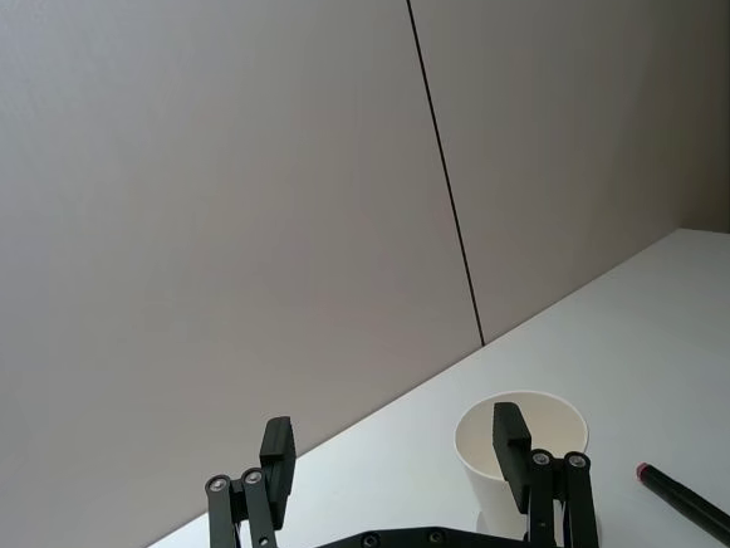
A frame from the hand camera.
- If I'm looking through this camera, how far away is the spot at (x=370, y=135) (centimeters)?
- 51.2 cm
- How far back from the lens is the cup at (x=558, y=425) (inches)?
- 13.8 in
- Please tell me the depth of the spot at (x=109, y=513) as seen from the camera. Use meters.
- 0.471 m
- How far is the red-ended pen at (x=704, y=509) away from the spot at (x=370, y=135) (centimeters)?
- 42.3 cm
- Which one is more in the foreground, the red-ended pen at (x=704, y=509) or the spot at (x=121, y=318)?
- The red-ended pen at (x=704, y=509)
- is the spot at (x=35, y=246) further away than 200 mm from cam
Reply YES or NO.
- YES
